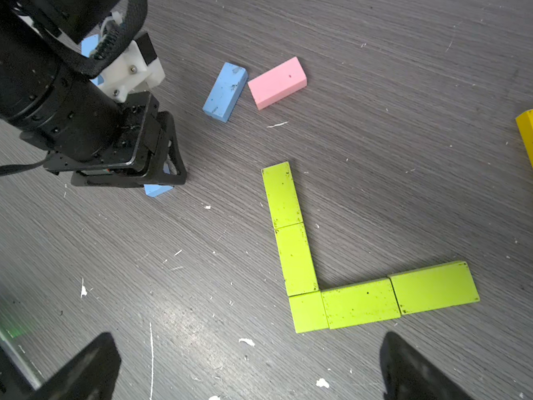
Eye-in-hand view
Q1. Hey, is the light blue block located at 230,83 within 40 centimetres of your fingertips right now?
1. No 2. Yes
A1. 2

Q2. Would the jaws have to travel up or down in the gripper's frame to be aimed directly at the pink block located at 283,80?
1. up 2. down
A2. 1

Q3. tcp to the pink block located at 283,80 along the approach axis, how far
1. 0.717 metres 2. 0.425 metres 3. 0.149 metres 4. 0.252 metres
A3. 4

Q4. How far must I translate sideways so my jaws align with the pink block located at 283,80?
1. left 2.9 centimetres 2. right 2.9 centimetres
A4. 2

